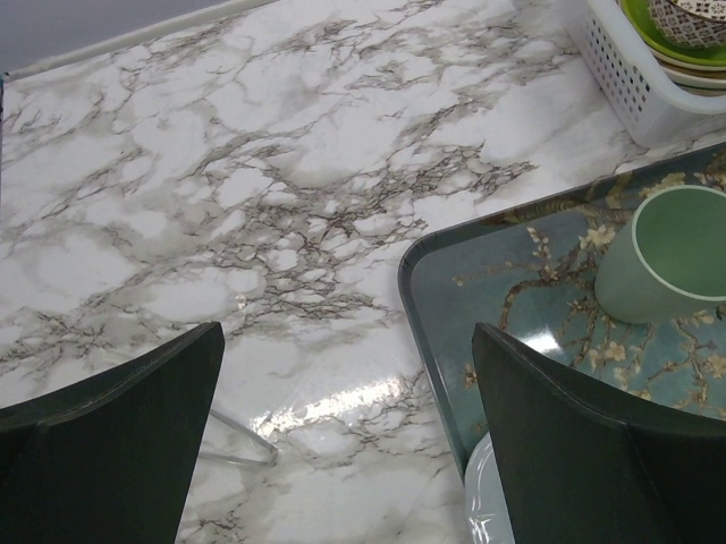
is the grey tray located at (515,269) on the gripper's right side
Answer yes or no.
Yes
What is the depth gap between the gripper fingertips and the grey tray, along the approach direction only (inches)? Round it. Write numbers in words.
Seven inches
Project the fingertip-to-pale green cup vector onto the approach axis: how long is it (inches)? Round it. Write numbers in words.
Six inches
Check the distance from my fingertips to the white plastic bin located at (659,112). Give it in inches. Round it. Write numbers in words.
Fourteen inches
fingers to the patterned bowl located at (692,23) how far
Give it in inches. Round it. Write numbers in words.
Fifteen inches
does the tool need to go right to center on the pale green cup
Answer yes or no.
Yes
